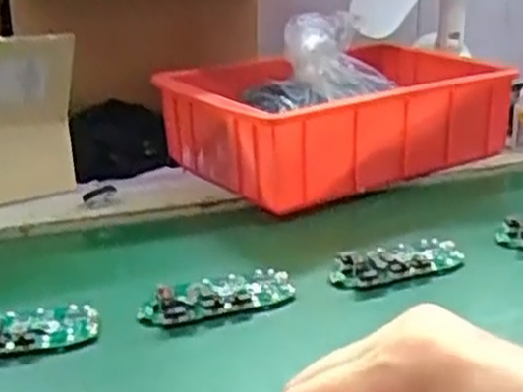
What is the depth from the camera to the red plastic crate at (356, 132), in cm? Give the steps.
Edges: (169, 150), (511, 104)
Real size across the view ~ 32.5 cm
Size in the image = sqrt((511 - 169)**2 + (150 - 104)**2) = 345 px
Focal length ~ 770 px
Distance = focal length * real size / size in the image = 770 * 32.5 / 345 = 72.5 cm
